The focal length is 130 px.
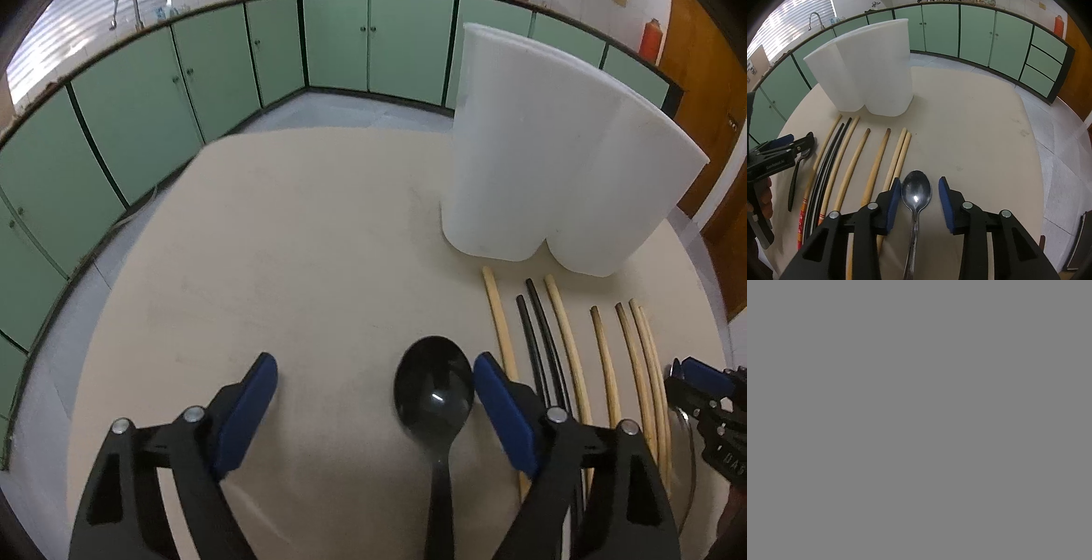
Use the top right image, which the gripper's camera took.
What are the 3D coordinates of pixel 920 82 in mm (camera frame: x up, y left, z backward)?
(113, -1, -213)

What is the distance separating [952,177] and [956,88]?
0.144 meters

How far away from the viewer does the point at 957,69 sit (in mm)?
1161

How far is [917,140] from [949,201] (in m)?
0.082

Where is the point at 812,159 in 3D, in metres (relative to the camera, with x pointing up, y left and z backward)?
(-0.019, 0.162, -0.151)

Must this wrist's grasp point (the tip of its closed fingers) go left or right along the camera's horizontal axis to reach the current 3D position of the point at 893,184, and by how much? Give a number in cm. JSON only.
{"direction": "left", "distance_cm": 2.3}

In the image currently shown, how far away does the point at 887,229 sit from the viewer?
6.4 centimetres

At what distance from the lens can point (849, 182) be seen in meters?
0.130

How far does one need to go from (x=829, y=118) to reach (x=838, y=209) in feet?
0.526

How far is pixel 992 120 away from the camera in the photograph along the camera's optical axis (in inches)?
6.11

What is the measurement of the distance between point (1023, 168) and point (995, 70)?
1429mm

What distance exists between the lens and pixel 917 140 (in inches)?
5.90

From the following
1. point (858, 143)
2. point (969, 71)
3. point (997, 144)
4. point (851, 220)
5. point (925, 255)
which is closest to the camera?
point (851, 220)

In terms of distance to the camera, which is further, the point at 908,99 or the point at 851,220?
the point at 908,99

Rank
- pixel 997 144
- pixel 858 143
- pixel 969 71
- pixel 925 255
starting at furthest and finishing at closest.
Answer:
pixel 969 71 → pixel 858 143 → pixel 997 144 → pixel 925 255

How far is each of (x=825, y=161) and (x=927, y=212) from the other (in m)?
0.145

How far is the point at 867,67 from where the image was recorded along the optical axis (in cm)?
10.5

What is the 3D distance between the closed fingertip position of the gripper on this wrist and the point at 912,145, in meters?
0.043

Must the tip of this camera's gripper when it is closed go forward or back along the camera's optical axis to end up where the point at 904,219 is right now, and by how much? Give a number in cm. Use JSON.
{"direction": "back", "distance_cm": 2.2}

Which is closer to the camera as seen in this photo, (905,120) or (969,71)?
(905,120)

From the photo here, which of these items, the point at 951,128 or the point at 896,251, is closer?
the point at 896,251

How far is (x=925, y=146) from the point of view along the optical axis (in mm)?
145

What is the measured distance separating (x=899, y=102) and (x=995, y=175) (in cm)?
13.8

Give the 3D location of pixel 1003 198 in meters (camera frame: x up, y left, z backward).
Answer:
(-0.051, -0.083, -0.106)

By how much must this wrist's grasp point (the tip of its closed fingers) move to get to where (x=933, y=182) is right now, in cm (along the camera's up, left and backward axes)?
(0.2, -1.2, 0.6)

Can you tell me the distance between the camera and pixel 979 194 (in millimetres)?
111

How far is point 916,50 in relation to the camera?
146.8 centimetres
